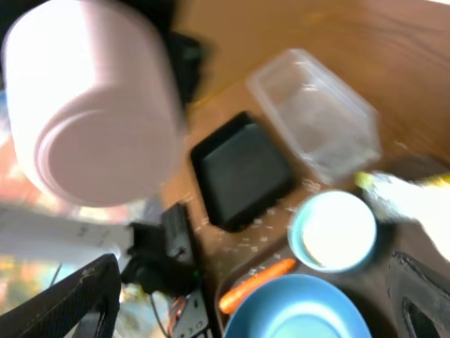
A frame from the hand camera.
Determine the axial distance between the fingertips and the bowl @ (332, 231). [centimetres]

30.8

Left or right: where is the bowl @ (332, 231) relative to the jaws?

right

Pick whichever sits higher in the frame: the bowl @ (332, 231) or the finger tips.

the bowl @ (332, 231)

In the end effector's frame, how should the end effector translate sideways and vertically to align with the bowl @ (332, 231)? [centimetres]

right 11.4, then down 20.8

